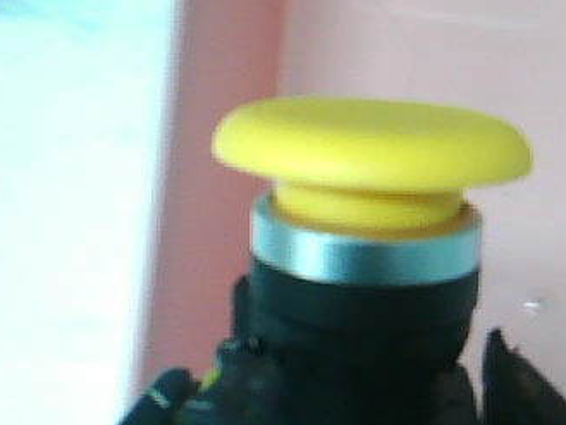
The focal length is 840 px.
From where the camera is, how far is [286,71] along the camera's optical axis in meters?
0.35

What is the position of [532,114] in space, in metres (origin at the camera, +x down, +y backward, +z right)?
(-0.038, -0.327, 0.098)

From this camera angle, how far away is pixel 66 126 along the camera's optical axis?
370mm

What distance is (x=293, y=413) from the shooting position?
9.6 centimetres

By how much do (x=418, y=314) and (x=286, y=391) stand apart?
0.71 inches

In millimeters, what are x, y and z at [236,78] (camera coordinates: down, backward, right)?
(-47, -294, -16)

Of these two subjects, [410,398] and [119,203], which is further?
[119,203]

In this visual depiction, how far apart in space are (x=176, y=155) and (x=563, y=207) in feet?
0.51

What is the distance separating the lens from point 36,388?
0.35 metres

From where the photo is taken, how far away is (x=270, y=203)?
0.10 m

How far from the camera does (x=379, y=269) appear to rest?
9.0 cm

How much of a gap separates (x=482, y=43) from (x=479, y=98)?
0.075 feet

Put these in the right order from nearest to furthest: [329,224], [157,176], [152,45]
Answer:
1. [329,224]
2. [157,176]
3. [152,45]

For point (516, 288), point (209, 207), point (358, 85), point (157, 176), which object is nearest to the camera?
point (157, 176)

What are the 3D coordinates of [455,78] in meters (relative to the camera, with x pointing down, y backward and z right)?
(-0.054, -0.335, 0.069)

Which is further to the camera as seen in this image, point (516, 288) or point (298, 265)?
point (516, 288)

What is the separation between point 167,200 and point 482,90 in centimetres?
14.8

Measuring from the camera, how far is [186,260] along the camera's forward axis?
0.26 m

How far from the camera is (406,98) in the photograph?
0.34 meters

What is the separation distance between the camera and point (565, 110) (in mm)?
324

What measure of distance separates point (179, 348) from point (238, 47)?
0.343 feet

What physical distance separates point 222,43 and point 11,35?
5.71 inches

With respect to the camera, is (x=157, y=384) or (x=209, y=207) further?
(x=209, y=207)
